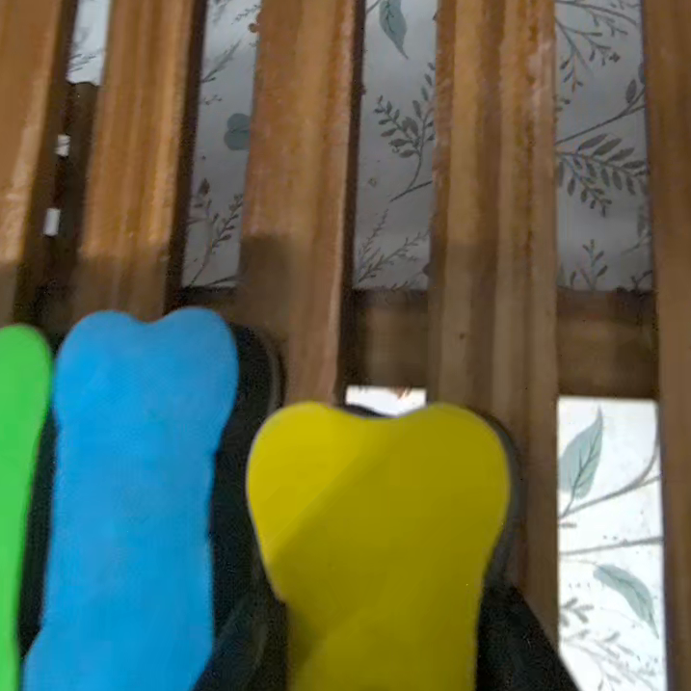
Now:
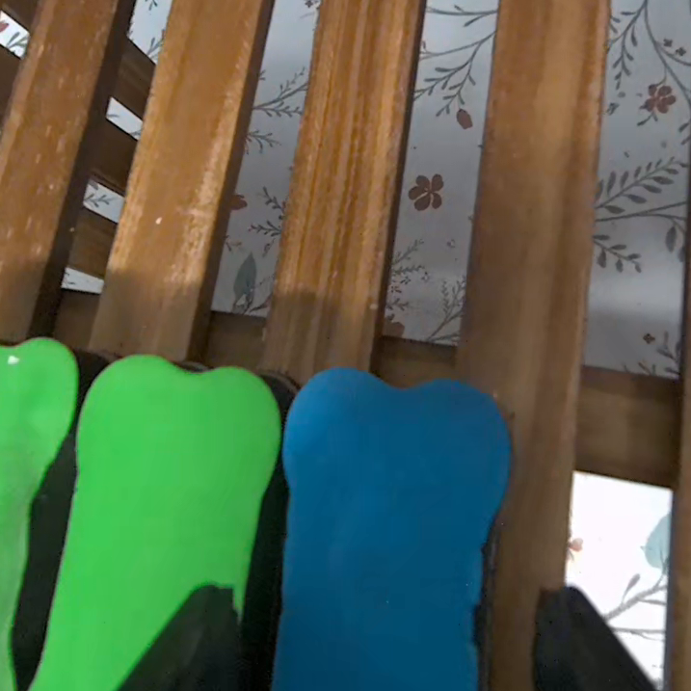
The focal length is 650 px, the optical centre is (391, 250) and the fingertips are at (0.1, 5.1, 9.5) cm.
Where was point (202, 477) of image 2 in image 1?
out of view
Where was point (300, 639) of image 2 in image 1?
[67, 556]
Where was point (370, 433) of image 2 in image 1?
[124, 366]
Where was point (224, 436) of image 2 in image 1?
[7, 388]
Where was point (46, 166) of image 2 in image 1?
out of view
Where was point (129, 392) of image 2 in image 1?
out of view
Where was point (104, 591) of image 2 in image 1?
out of view
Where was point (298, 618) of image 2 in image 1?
[66, 538]
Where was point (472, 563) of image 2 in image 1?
[206, 469]
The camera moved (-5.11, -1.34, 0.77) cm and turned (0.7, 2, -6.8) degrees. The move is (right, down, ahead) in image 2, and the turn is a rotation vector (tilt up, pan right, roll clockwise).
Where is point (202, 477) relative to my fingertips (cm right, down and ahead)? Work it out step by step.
Match in image 1: out of view, so can't triangulate
Depth ≈ 11.2 cm
Right of the camera ≈ -3.2 cm
Down from the camera ≈ 3.6 cm
From the fingertips = (right, down, depth) − fingertips = (-3.2, 3.6, 11.2) − (0.1, 5.1, 9.5) = (-3.3, -1.5, 1.7) cm
Between the fingers? no
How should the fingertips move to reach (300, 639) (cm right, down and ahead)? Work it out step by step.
Match in image 1: (67, 556)
Lens distortion: small
Without the rotation = (67, 556) rotated by (-0.7, -2, 6.8) degrees = (1, 529)
Disparity in x = 1 − 300 = -299 px
Pixels from centre = 1 − 391 = -390 px
Depth = (focal length × move right − pixels from centre × move ahead) / disparity = (650 × (-5.11) − (-390) × 0.77) / (-299) = (-3321.5 − (-300.3)) / (-299) = -3021.2 / (-299) = 10.1 cm
Right of the camera ≈ -1.4 cm
Down from the camera ≈ 5.6 cm
From the fingertips = (right, down, depth) − fingertips = (-1.4, 5.6, 10.1) − (0.1, 5.1, 9.5) = (-1.5, 0.5, 0.6) cm
Between the fingers? yes
